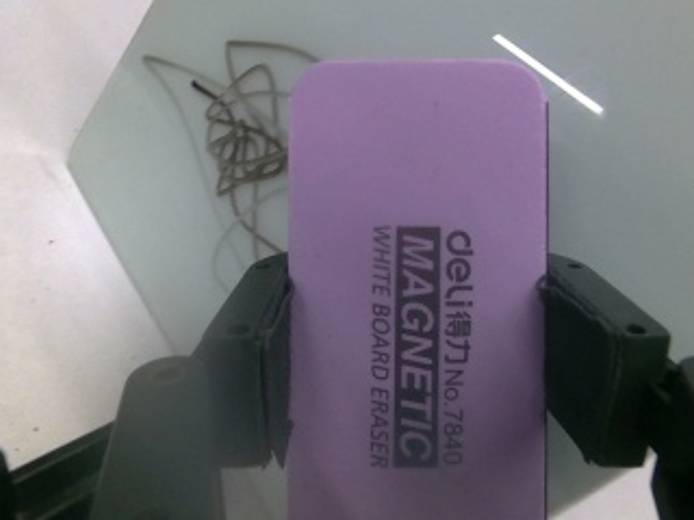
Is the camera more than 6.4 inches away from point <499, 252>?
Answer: no
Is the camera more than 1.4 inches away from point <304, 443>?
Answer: yes
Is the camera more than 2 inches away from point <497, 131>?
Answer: yes
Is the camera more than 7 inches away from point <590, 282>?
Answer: no
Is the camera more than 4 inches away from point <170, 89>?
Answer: yes
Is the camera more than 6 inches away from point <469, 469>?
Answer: no
